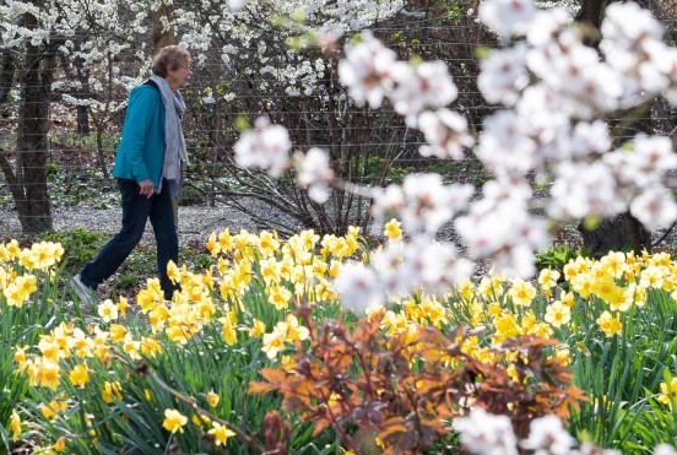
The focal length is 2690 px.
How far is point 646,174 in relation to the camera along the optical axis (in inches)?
153

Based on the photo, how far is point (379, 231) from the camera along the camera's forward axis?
19.7 meters

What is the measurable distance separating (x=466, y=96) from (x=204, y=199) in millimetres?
3616

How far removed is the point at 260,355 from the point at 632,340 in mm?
1212

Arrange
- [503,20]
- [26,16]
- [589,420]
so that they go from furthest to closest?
[26,16] → [589,420] → [503,20]

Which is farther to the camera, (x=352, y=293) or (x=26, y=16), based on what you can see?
(x=26, y=16)

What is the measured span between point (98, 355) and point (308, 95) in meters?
12.2

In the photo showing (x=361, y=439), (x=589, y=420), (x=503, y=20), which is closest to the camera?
(x=503, y=20)

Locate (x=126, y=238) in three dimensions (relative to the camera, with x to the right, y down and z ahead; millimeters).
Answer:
(-1103, 59, 14009)

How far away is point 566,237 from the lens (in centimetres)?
2187

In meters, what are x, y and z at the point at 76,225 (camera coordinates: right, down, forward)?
(-2.47, -0.02, 25.27)

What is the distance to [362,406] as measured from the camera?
5.79 meters

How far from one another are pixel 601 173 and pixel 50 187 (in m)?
26.7

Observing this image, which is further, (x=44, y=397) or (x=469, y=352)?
(x=44, y=397)

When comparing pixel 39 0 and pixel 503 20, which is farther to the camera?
pixel 39 0

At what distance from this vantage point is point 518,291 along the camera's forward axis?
874 centimetres

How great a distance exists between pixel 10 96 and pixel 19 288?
16178mm

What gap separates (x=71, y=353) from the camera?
25.6ft

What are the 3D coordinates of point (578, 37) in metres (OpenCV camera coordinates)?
(0.33, -0.26, 3.74)

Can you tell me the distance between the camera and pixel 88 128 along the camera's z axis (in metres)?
26.4

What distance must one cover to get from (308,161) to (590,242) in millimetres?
14000

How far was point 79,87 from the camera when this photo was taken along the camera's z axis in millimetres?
22736

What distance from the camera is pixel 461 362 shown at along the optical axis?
19.6 ft
